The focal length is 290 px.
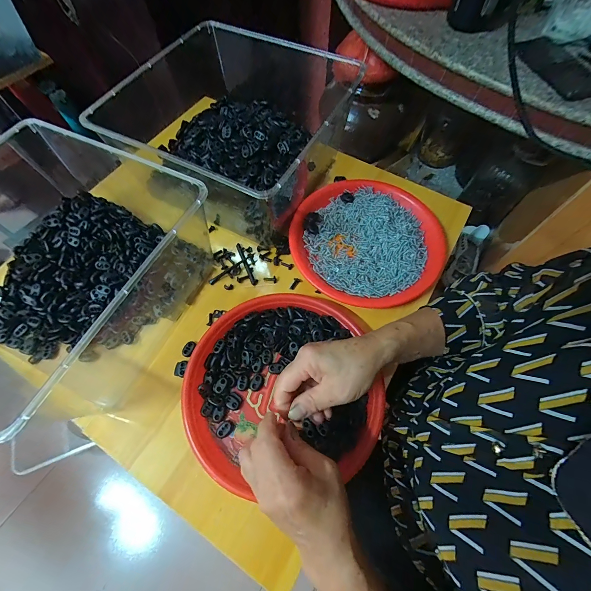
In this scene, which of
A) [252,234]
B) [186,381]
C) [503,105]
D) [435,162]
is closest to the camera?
[186,381]

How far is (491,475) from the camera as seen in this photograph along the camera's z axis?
223mm

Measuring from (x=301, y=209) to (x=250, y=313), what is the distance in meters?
0.194

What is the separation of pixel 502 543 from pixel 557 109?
2.121ft

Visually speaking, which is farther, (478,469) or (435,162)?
(435,162)

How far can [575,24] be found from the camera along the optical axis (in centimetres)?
55.0

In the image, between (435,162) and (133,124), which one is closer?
(133,124)

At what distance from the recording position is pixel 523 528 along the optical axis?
188 millimetres

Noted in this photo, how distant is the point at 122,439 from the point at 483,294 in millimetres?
455

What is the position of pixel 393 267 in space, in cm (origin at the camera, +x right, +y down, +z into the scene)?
(14.4, -4.1, 43.3)

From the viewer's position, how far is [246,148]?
464mm

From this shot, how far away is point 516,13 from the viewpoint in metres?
0.633

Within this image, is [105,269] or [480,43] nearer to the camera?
[105,269]

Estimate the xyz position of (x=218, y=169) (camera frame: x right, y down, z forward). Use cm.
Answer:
(-11.9, -19.6, 45.6)

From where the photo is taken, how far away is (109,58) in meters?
0.827

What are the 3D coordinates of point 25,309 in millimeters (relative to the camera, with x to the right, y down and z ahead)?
(-381, 20, 415)

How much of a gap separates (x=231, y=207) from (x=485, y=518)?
46.4 cm

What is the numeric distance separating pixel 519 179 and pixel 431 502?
101.8 cm

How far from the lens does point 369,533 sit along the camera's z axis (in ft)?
1.268

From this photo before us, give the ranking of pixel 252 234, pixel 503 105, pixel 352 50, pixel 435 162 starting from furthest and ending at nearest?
pixel 435 162 → pixel 352 50 → pixel 503 105 → pixel 252 234

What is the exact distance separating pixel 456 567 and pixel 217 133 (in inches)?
23.00

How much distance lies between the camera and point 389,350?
279 millimetres

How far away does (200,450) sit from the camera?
32.6 cm
